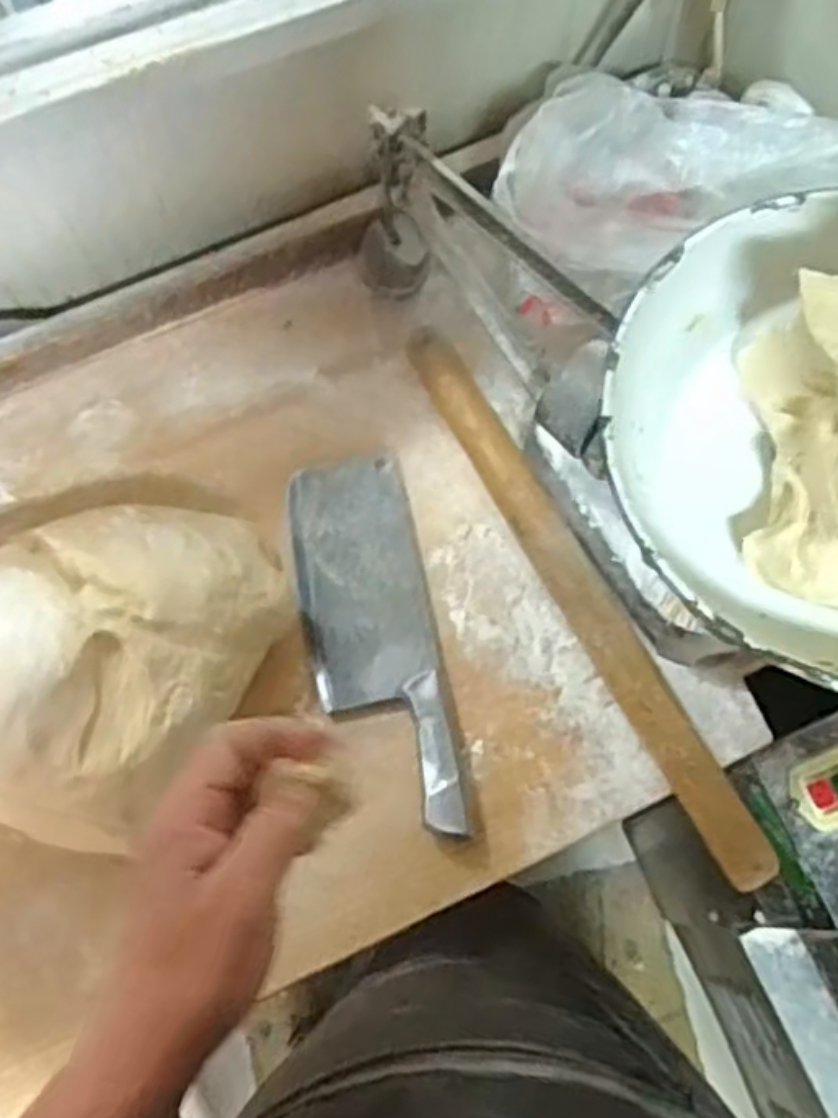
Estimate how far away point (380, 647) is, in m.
0.691
